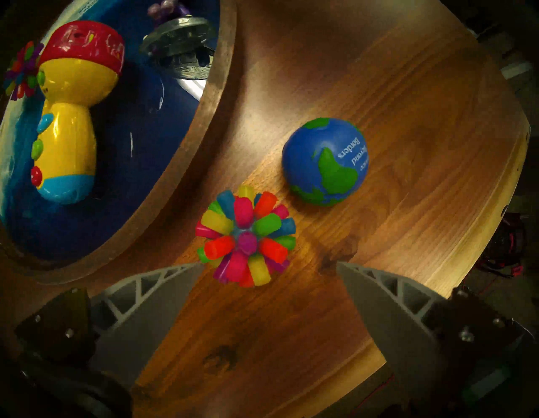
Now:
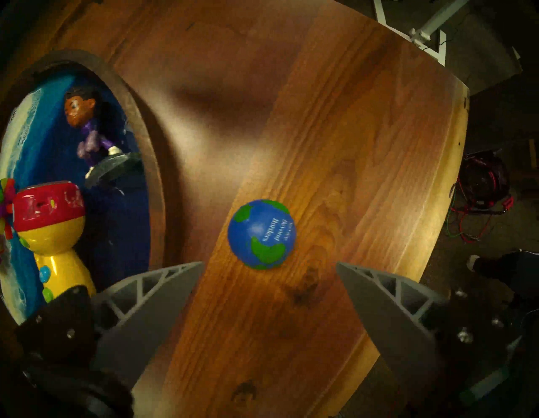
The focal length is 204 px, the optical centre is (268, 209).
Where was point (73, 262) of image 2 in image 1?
[83, 123]
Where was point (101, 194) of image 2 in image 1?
[148, 68]
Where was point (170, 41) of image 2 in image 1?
out of view
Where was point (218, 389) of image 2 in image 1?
[192, 343]
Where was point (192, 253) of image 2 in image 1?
[225, 167]
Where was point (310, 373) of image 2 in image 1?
[305, 358]
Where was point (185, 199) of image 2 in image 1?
[240, 103]
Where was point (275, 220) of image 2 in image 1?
[356, 140]
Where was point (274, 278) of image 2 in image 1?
[309, 230]
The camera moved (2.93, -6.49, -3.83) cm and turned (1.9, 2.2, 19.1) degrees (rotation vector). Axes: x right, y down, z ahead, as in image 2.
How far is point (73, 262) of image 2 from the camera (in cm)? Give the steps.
Match in image 1: (83, 123)
Lens distortion: too large to triangulate
Depth ≈ 16.8 cm
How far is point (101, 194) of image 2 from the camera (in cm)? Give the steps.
Match in image 1: (148, 68)
Lens distortion: too large to triangulate
Depth ≈ 20.3 cm
